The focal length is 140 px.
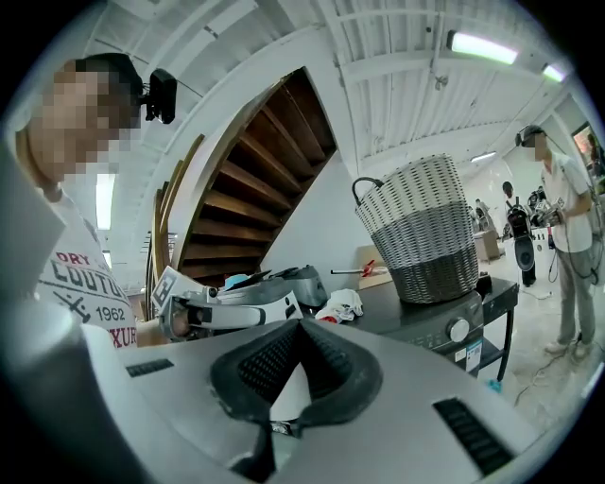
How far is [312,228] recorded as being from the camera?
1.892m

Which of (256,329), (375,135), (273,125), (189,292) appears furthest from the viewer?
(375,135)

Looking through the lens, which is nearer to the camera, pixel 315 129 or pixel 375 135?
pixel 315 129

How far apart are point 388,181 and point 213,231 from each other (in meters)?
1.367

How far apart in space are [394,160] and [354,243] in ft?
6.484

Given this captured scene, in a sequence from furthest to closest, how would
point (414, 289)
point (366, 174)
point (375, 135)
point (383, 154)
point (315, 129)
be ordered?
1. point (366, 174)
2. point (383, 154)
3. point (375, 135)
4. point (315, 129)
5. point (414, 289)

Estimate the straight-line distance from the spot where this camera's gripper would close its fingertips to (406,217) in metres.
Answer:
0.421

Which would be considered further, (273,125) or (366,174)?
(366,174)

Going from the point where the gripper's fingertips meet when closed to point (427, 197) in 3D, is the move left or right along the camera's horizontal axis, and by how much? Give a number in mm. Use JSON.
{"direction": "right", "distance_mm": 347}

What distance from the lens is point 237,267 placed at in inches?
74.72

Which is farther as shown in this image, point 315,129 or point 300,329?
point 315,129

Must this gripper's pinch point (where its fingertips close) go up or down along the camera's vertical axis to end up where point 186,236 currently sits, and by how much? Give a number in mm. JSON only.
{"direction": "up", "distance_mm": 134}

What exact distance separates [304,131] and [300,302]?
1733mm

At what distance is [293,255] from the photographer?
1982 mm

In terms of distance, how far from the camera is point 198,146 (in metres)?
0.931

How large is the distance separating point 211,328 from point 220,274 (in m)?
1.753

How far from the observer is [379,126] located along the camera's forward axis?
1.525m

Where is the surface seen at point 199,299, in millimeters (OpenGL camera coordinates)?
(-155, -79, -182)

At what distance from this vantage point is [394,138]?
178.6 cm

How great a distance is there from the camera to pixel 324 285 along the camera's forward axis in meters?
1.839

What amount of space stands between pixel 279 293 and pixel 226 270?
48.17 inches

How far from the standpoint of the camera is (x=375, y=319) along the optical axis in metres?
0.410

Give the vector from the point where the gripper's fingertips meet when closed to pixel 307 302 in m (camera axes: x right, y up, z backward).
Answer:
(0.057, -0.474, -1.204)

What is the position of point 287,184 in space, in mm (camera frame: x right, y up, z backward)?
(-174, 743, -1623)

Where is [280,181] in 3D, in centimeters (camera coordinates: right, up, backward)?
(-25.0, 73.4, -152.2)

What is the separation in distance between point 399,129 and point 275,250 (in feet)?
8.908

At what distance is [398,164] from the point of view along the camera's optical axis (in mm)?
2270
